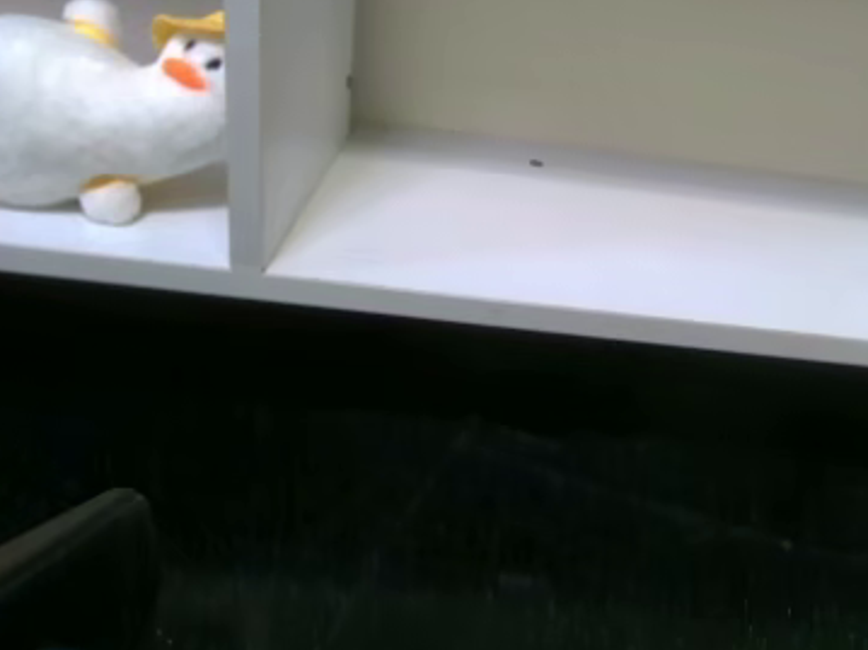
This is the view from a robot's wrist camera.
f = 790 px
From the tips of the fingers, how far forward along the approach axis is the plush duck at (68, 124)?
0.210 m

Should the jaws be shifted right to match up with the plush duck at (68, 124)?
no

